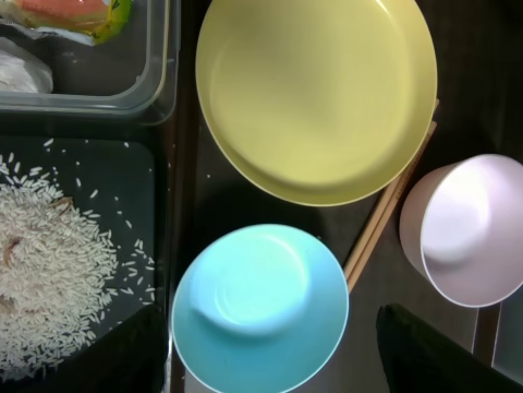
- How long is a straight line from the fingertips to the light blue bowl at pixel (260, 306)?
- approx 19.0 centimeters
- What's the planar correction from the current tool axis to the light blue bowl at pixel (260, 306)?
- left 0.6 centimeters, down 12.7 centimeters
